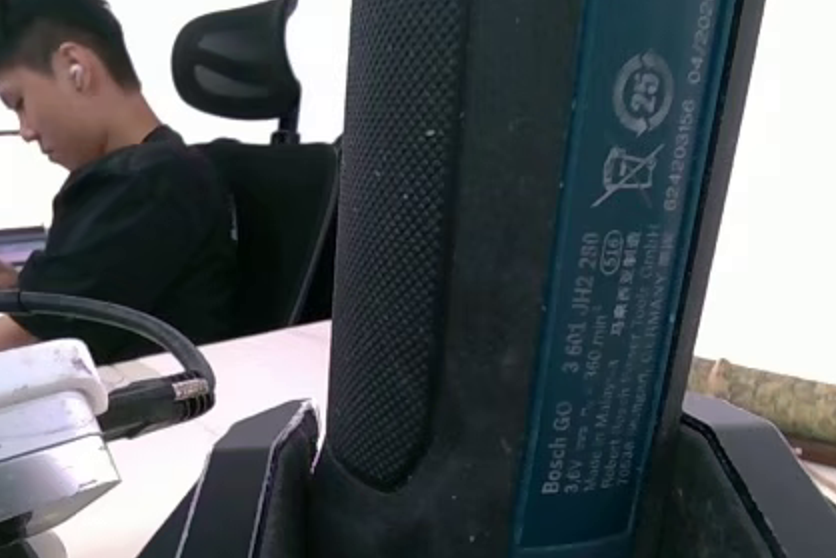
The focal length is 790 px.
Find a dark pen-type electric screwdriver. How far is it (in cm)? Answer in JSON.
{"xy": [541, 125], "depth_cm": 6.1}
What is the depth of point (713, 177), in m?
0.07
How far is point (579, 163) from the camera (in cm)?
6.2
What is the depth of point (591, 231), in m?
0.06
